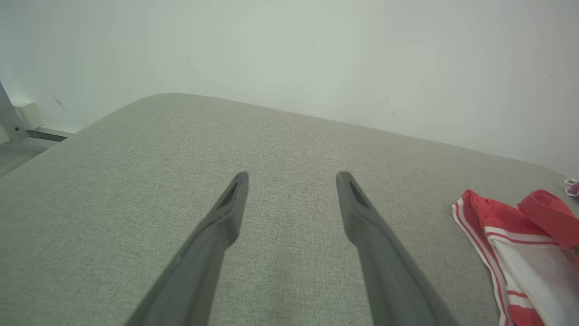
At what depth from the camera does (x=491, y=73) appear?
553 millimetres

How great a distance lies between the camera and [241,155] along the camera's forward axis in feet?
0.983

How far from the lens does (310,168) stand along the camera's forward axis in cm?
29.9

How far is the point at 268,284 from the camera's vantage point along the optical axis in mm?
183

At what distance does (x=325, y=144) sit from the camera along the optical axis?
35.9 cm

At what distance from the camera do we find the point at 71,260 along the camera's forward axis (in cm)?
17.2

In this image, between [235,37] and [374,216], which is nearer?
[374,216]

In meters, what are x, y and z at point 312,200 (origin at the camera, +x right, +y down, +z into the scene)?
(0.026, 0.032, 0.255)

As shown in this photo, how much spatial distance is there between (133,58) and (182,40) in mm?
152

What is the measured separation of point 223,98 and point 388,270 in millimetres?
660

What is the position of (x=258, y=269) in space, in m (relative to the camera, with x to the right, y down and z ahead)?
(-0.028, 0.084, 0.191)

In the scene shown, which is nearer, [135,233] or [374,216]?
[374,216]

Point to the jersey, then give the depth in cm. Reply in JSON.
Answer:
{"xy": [520, 240], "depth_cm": 22.8}

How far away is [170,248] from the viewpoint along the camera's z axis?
192 mm

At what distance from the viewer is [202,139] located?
0.319 metres

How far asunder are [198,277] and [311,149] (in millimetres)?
291

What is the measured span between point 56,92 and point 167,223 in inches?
31.76

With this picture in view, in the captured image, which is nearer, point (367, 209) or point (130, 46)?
point (367, 209)
